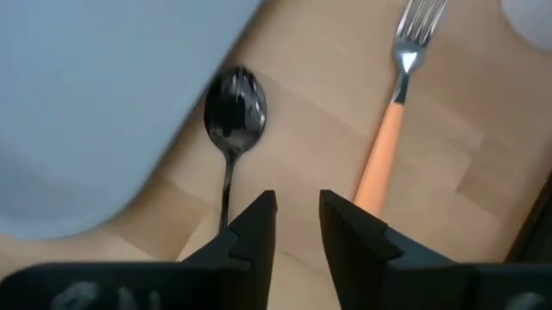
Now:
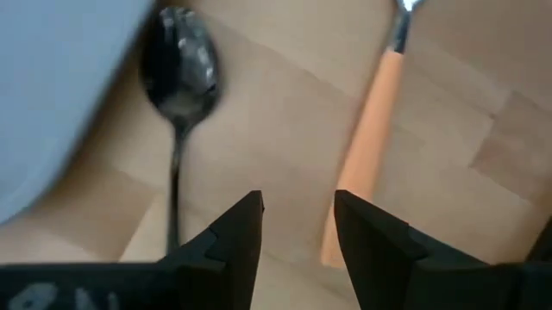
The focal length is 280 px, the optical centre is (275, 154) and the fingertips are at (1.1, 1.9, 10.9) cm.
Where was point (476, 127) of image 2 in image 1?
[459, 162]
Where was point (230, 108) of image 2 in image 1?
[271, 141]
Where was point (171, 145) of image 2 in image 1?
[224, 170]
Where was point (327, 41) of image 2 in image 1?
[346, 93]
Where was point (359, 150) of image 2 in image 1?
[371, 175]
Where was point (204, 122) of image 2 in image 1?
[250, 151]
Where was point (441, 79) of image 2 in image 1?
[432, 124]
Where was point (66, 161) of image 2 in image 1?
[146, 182]
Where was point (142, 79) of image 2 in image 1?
[205, 120]
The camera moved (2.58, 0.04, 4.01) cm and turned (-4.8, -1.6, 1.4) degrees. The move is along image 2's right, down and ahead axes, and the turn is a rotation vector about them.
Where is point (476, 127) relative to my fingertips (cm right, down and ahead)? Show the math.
Match in image 1: (459, 162)
Lens distortion: small
With the camera's turn undone = (459, 162) rotated by (4.8, 1.6, -1.4) degrees = (471, 134)
Shift in y = 134 - 127 = 7 px, too small to triangulate
Depth ≈ 14.5 cm
Right of the camera ≈ 10.6 cm
Down from the camera ≈ -1.4 cm
From the fingertips = (right, down, depth) - fingertips = (10.6, -1.4, 14.5) - (1.1, 1.9, 10.9) = (9.5, -3.3, 3.6) cm
Between the fingers? no
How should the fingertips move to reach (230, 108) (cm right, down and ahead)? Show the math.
Match in image 1: (271, 141)
Lens distortion: small
With the camera's turn undone = (271, 141) rotated by (4.8, 1.6, -1.4) degrees = (278, 117)
Shift in x = 278 - 230 = 48 px
Pixels from centre = 278 - 275 = 3 px
Depth = (focal length * move right - pixels from centre * move ahead) / shift = (280 * 2.58 - 3 * 4.01) / 48 = (722.4 - 12.03) / 48 = 710.37 / 48 = 14.8 cm
Right of the camera = (x - centre x) * depth / focal length = (230 - 275) * 14.8 / 280 = -2.4 cm
Down from the camera = (y - centre y) * depth / focal length = (108 - 154) * 14.8 / 280 = -2.4 cm
From the fingertips = (right, down, depth) - fingertips = (-2.4, -2.4, 14.8) - (1.1, 1.9, 10.9) = (-3.5, -4.3, 3.9) cm
Between the fingers? no
